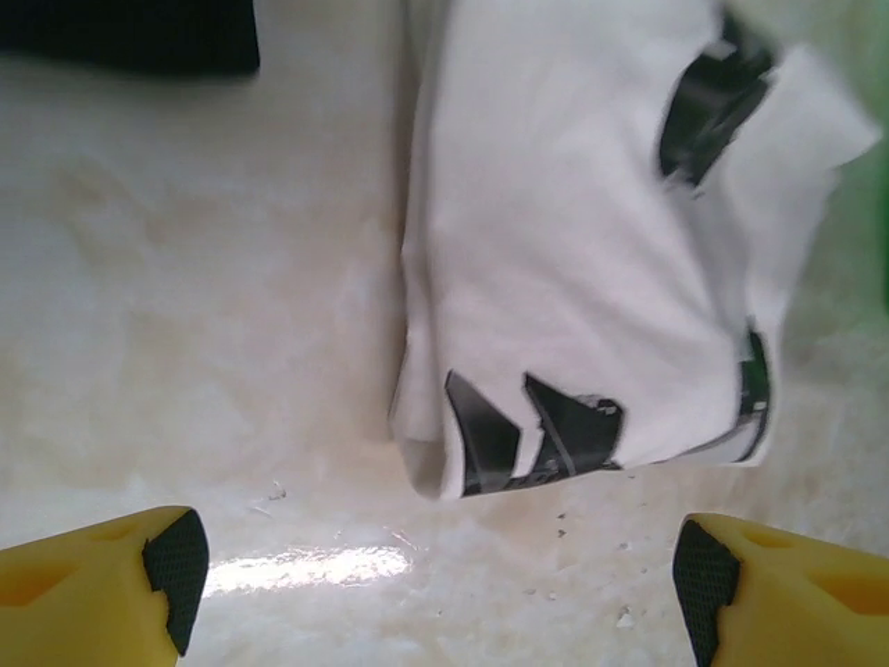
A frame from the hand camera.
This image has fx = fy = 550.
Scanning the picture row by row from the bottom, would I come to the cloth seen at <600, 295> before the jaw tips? No.
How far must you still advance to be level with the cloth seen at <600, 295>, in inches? 5.1 in.
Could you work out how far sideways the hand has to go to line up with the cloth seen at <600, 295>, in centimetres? Right by 6.2 cm.
